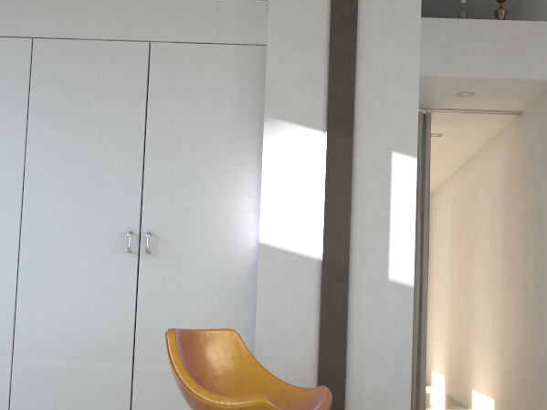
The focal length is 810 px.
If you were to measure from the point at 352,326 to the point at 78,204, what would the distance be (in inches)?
63.0

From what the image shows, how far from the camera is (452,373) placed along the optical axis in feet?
26.2

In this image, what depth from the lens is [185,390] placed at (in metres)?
3.31

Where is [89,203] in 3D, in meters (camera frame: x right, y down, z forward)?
(-0.99, -0.01, 4.37)

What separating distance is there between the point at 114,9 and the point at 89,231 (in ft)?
4.01

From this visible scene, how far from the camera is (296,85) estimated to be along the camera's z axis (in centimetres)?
426

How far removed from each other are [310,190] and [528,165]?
2117 mm

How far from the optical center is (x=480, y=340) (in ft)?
22.3

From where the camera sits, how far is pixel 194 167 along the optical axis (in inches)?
172

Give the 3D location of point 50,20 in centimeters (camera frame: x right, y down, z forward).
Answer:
(-122, -100, 451)

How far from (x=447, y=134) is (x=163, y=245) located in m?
3.17

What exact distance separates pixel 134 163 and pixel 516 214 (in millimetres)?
2909

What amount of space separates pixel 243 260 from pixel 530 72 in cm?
220

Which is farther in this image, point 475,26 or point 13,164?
point 475,26

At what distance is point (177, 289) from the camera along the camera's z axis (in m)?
4.29

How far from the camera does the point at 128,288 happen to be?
4304 mm

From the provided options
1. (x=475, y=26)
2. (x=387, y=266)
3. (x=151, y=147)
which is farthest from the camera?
(x=475, y=26)

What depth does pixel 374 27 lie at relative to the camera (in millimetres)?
4287

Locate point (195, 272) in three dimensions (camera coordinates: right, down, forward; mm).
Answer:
(-412, 361, 4305)

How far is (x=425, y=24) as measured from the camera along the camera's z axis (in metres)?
5.10

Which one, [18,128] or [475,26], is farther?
[475,26]

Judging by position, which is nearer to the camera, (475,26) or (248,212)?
(248,212)

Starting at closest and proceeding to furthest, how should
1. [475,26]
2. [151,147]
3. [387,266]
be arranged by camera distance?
[387,266], [151,147], [475,26]
